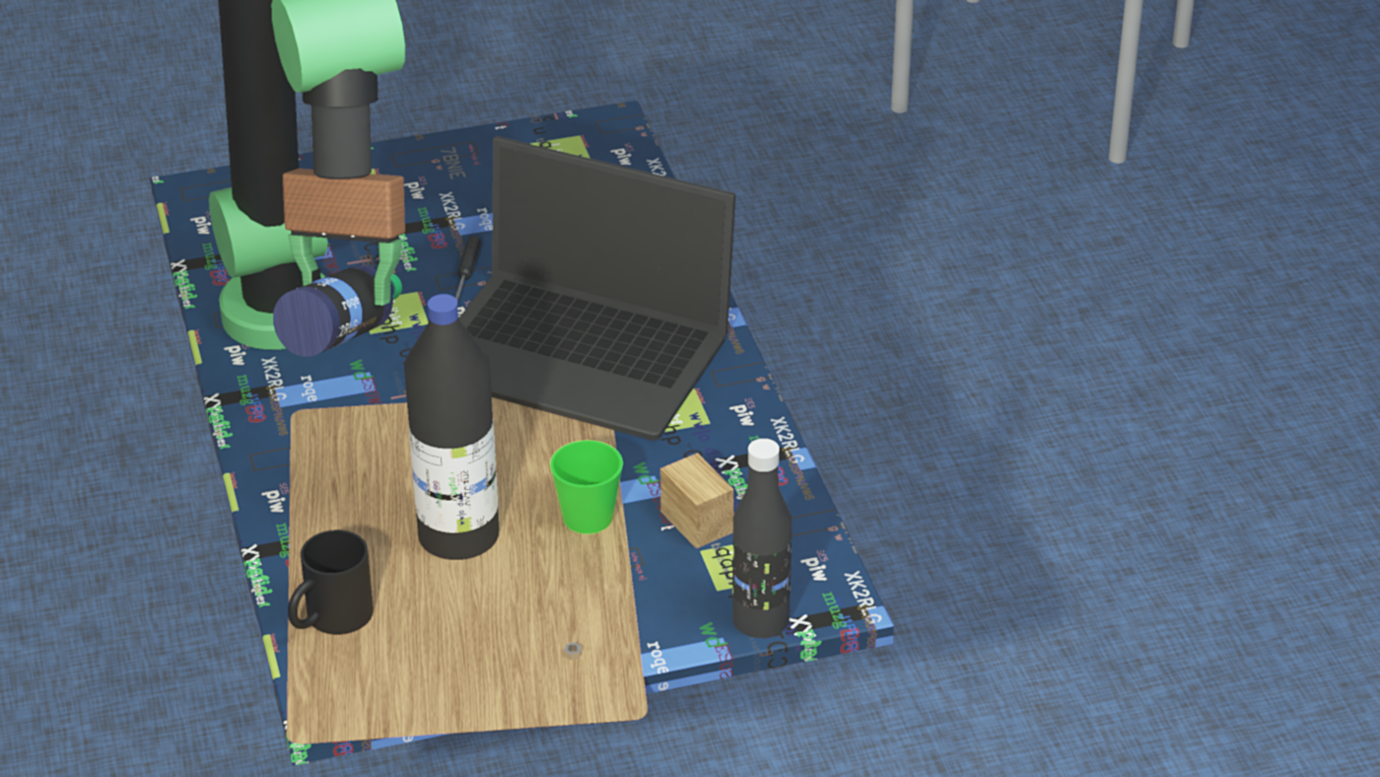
the block at <697, 500> camera depth	3.12 meters
range delta pixel <1030, 407> minus pixel <309, 579>	1.33 meters
camera depth of the laptop at <601, 288>	3.46 meters
pixel <1084, 227> distance from lens	4.69 meters
the bottle at <762, 548> range from camera	2.97 meters
